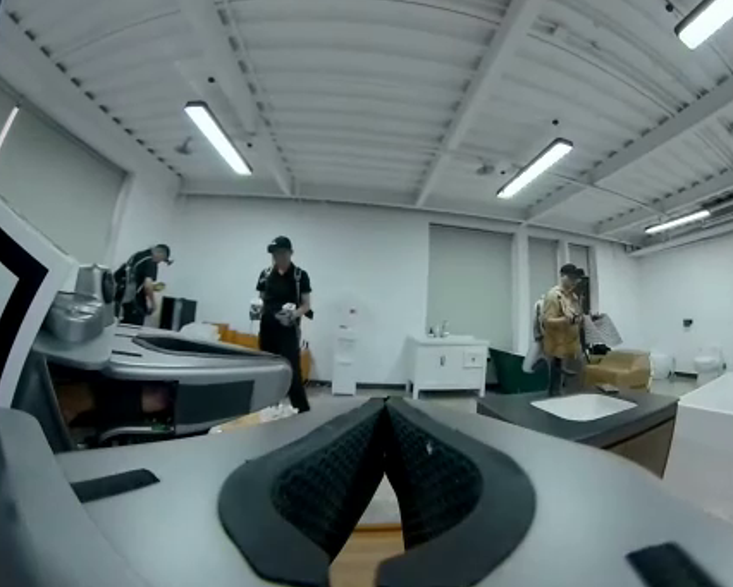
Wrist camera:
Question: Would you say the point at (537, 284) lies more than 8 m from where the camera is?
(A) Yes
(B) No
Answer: B

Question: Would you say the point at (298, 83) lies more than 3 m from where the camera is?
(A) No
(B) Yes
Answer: A

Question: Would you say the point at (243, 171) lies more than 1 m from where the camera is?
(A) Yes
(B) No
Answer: A

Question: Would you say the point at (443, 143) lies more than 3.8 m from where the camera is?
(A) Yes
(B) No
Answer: B

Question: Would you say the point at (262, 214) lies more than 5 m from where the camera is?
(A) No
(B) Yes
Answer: A

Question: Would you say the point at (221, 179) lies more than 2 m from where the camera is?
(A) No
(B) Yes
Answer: B

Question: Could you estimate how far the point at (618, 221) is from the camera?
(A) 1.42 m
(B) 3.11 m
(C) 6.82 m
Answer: B

